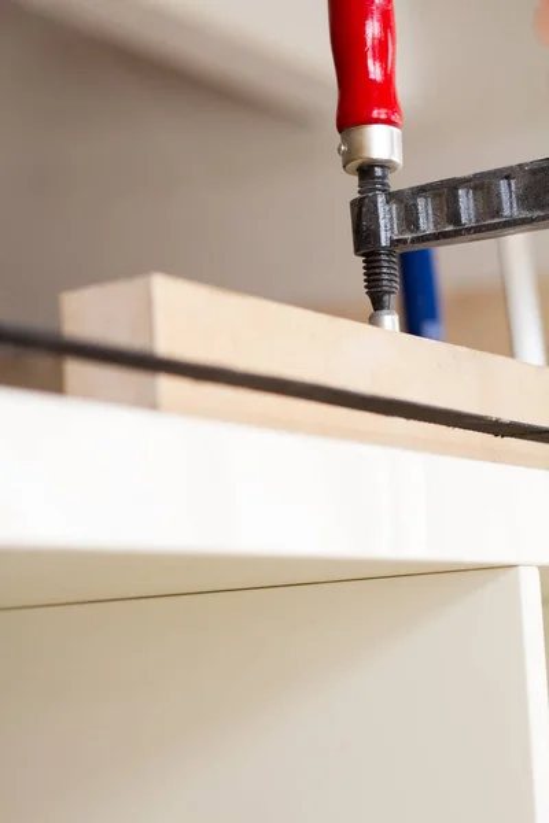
<question>From where this photo was taken, how far away is the spot at column 144, row 681? In cm, please. Format: JSON</question>
<answer>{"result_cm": 56.7}</answer>
<question>Check: the clamp screw thread nearer than 83 cm to camera? Format: JSON</question>
<answer>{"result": true}</answer>
<question>Please compare the spot at column 177, row 432 and the spot at column 310, row 628 and say which is nearer to the camera. Format: JSON</question>
<answer>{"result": "spot at column 177, row 432"}</answer>
<question>What's the depth to the spot at column 420, row 236? In cm, please. Format: JSON</question>
<answer>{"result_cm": 59.5}</answer>
